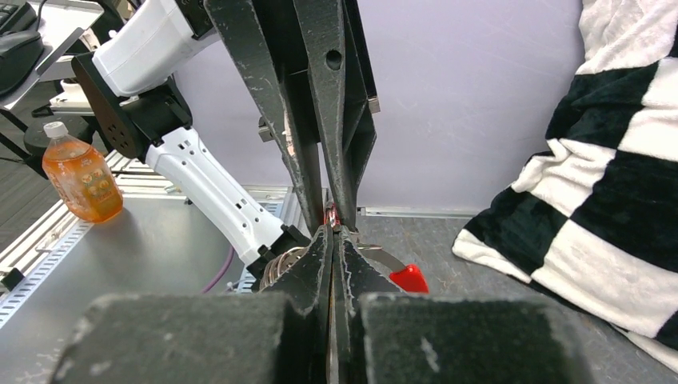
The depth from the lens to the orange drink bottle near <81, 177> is 0.630m.
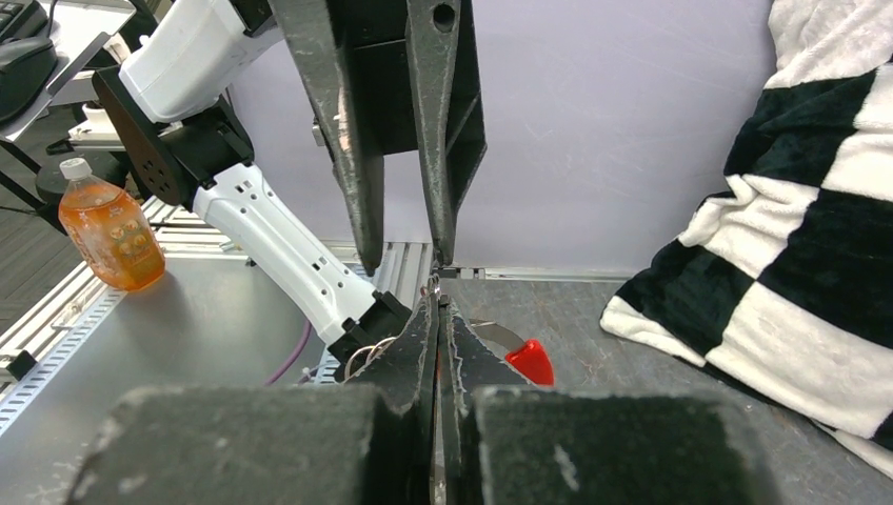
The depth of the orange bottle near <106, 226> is 0.626m.
